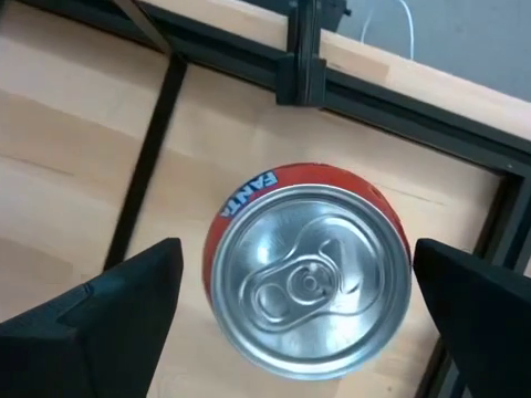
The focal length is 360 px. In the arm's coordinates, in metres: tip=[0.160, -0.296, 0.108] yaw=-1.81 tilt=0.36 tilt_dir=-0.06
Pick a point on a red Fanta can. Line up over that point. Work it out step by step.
Red Fanta can: at (308, 281)
Where the gripper would land: (308, 258)
Error right in the picture ≈ -0.001 m
Error up in the picture ≈ -0.004 m
Picture right, in the arm's axes = (cos(yaw), sin(yaw)) = (cos(-1.81), sin(-1.81)) = (-0.237, -0.972)
Picture up, in the arm's axes = (-sin(yaw), cos(yaw)) = (0.972, -0.237)
Move = error right × picture right + error up × picture up = -0.001 × (-0.237, -0.972) + (-0.004) × (0.972, -0.237) = (-0.004, 0.002) m
Target = tip + move = (0.160, -0.296) + (-0.004, 0.002) = (0.156, -0.294) m
Length of the move = √((-0.004)² + 0.002²) = 0.004 m
Lined up already (within 0.02 m)? 0.004 < 0.02, so yes
